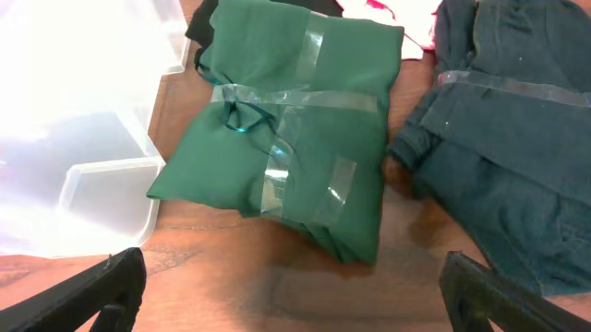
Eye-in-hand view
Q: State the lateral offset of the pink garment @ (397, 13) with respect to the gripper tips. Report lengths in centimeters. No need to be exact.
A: About 10 centimeters to the right, I think.
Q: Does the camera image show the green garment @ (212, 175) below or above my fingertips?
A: The green garment @ (212, 175) appears above the fingertips in the camera image.
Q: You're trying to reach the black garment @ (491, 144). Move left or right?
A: It's right for the black garment @ (491, 144).
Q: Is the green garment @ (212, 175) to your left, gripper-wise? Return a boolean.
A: True
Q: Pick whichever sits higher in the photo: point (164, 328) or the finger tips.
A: The finger tips are higher in the photo.
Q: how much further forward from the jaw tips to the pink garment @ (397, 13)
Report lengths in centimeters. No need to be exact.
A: 24 centimeters along the approach axis.
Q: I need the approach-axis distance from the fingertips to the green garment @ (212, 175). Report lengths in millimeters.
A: Something like 78 millimeters.
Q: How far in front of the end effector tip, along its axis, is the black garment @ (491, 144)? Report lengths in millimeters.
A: The black garment @ (491, 144): 92 millimeters.
